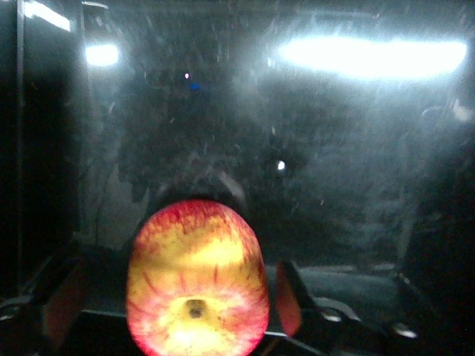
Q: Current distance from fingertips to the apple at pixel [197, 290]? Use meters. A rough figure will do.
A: It measures 0.03m.
